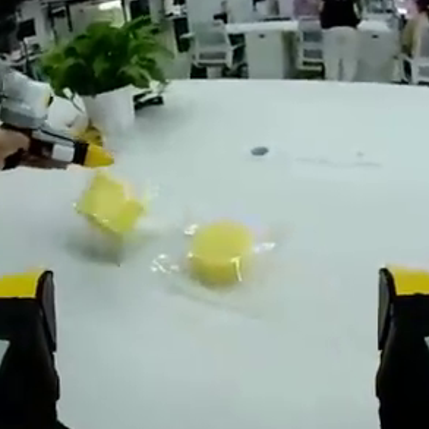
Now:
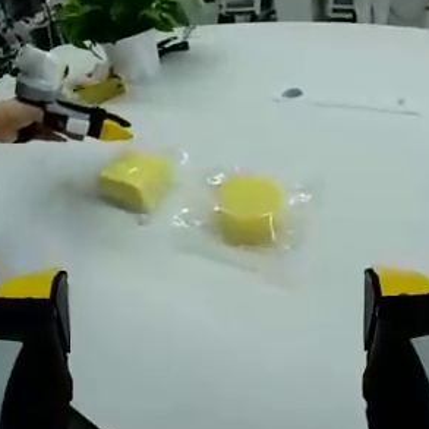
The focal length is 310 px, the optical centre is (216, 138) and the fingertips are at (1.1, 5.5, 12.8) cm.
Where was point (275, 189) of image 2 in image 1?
[244, 236]
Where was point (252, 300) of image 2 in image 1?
[226, 333]
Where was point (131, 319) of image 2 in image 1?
[114, 348]
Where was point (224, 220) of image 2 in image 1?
[198, 265]
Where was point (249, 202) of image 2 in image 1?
[221, 250]
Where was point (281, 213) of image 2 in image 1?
[249, 258]
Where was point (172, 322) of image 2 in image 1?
[153, 351]
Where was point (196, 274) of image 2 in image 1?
[174, 310]
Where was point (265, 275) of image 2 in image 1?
[240, 313]
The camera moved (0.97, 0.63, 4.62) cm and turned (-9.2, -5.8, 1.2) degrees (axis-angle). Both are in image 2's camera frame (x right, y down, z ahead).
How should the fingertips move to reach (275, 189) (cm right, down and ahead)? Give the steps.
In image 1: (244, 236)
Lens distortion: small
With the camera's turn undone = (244, 236) rotated by (9.2, 5.8, -1.2) degrees = (276, 184)
Disparity in y = 184 - 189 = -5 px, too small to triangulate
Depth by eye ≈ 33.3 cm
Right of the camera ≈ 6.6 cm
Down from the camera ≈ 5.6 cm
From the fingertips = (right, down, depth) - fingertips = (6.6, 5.6, 33.3) - (1.1, 5.5, 12.8) = (5.5, 0.1, 20.5) cm
If I closed now, would that point be between the fingertips? no
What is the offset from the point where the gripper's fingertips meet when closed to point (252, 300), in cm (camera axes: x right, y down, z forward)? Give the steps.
In image 1: (226, 333)
Lens distortion: too large to triangulate
Depth by eye ≈ 26.5 cm
Right of the camera ≈ 3.5 cm
Down from the camera ≈ 15.5 cm
From the fingertips = (right, down, depth) - fingertips = (3.5, 15.5, 26.5) - (1.1, 5.5, 12.8) = (2.4, 10.0, 13.7) cm
If I closed now, would that point be between the fingertips? no
